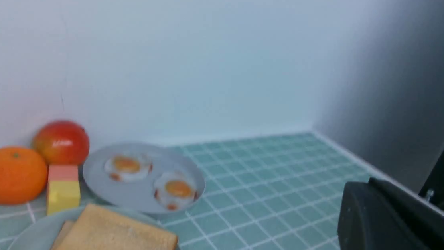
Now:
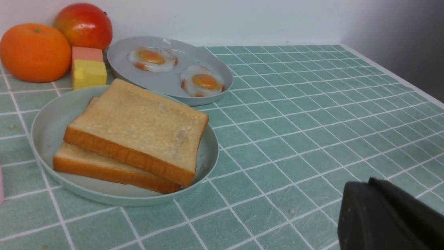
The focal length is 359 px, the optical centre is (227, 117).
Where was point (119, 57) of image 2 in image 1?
[95, 168]
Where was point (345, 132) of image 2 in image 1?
[314, 235]
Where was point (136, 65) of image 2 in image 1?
[111, 176]
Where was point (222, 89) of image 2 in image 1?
[195, 197]
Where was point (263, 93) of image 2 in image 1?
[235, 194]
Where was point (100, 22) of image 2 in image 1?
[78, 139]
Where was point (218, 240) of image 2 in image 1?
out of view
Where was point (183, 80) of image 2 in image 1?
[157, 189]
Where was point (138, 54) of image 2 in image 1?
[114, 163]
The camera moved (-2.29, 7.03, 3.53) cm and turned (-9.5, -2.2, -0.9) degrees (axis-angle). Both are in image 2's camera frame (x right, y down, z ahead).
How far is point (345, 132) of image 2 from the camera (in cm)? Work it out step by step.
Match in image 1: (314, 235)
Lens distortion: small
Without the rotation = (314, 235) rotated by (9.5, 2.2, 0.9) degrees = (324, 174)
Disparity in y = 174 - 132 = 42 px
Pixels from centre = 174 - 117 = 57 px
Depth = (focal length * move down - pixels from centre * move ahead) / disparity = (359 * 7.03 - 57 * 3.53) / 42 = (2523.77 - 201.21) / 42 = 2322.56 / 42 = 55.3 cm
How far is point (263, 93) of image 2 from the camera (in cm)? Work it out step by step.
Match in image 1: (235, 194)
Lens distortion: small
Without the rotation = (235, 194) rotated by (9.5, 2.2, 0.9) degrees = (248, 134)
Disparity in y = 134 - 93 = 41 px
Pixels from centre = 134 - 117 = 17 px
Depth = (focal length * move down - pixels from centre * move ahead) / disparity = (359 * 7.03 - 17 * 3.53) / 41 = (2523.77 - 60.01) / 41 = 2463.76 / 41 = 60.1 cm
